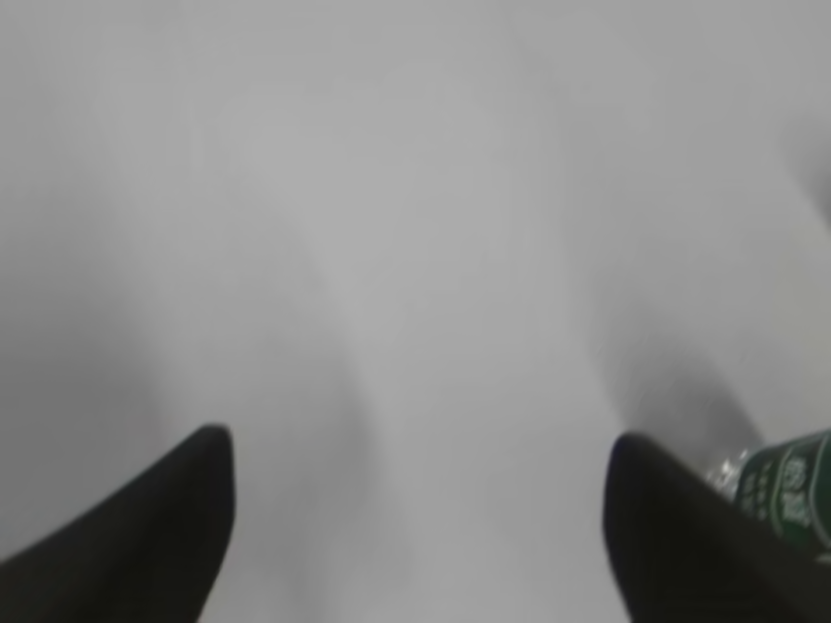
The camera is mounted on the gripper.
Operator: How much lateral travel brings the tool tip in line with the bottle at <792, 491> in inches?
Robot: right: 5.1
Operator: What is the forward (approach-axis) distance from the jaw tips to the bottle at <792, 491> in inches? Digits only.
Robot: 3.3
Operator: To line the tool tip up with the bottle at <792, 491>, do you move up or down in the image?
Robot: down
